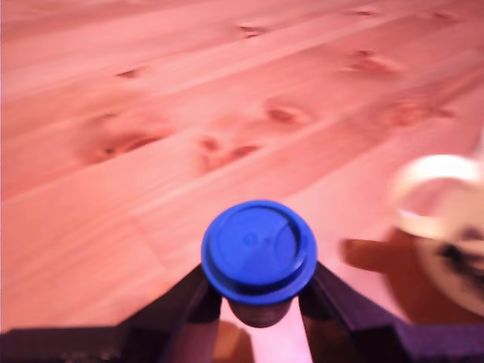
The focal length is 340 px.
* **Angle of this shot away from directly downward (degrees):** 41
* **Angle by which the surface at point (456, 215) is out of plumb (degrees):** 3
